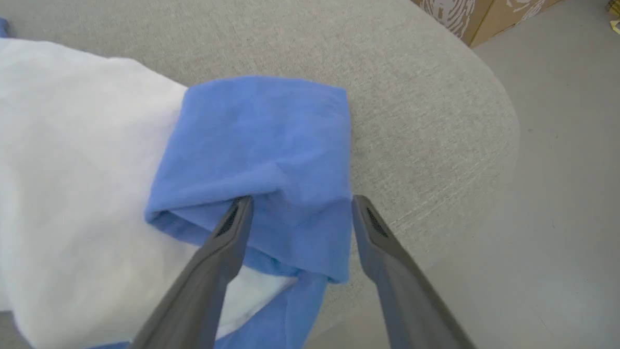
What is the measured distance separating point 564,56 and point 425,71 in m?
0.901

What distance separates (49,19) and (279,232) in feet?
1.026

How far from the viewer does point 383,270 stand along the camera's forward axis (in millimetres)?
78

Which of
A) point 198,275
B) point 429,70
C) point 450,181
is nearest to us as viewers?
point 198,275

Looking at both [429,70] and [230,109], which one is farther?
[429,70]

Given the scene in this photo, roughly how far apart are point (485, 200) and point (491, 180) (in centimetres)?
1.5

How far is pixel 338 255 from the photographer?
0.389ft

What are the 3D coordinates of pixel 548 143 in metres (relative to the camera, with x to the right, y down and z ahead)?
(0.585, -0.075, 0.624)

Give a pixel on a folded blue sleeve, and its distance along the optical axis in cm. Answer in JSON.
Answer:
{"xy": [262, 139], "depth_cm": 11.9}

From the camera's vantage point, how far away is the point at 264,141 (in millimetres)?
118

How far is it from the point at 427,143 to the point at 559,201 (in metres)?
0.630

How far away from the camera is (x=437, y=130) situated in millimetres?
176

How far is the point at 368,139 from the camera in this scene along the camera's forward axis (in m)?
0.171

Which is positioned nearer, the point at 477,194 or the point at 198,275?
the point at 198,275

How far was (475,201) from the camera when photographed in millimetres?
169

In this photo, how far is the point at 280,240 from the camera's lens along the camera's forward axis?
11.4 centimetres

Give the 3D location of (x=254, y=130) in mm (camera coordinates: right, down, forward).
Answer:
(-26, -21, 121)

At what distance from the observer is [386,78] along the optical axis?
19.1 cm
